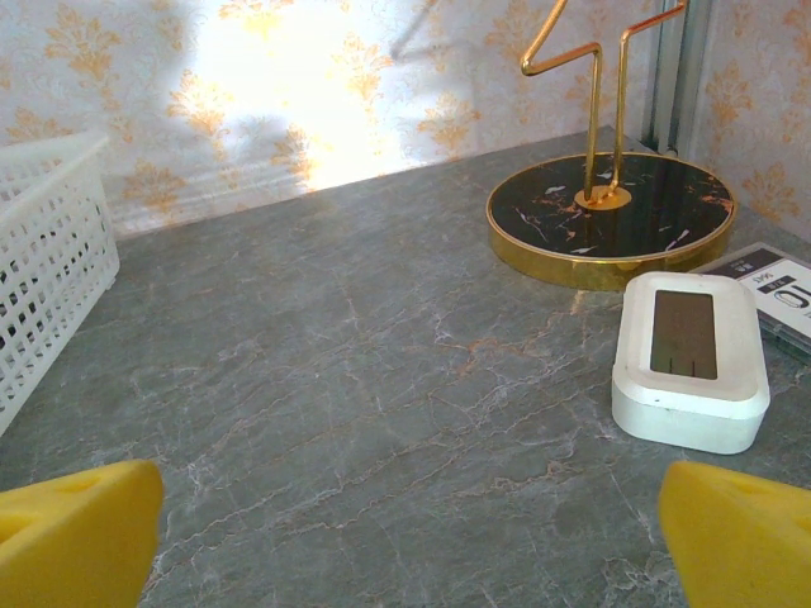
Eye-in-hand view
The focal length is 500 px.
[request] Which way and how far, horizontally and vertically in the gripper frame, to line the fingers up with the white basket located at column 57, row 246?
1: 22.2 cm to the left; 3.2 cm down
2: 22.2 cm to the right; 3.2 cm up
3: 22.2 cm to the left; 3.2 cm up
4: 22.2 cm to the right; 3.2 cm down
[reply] 1
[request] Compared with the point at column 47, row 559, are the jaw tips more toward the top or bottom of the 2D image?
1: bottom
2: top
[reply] 2
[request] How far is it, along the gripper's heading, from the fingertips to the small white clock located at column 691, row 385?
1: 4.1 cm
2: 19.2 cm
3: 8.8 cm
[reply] 3
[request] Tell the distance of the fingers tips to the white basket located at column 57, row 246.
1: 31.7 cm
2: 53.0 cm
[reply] 1
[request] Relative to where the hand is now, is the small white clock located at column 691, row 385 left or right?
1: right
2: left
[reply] 1
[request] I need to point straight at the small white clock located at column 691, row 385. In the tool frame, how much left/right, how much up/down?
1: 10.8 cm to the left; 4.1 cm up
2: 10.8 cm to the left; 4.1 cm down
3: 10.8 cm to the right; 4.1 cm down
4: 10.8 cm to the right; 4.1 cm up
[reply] 3
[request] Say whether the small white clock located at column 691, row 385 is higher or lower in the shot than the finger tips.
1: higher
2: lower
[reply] 1
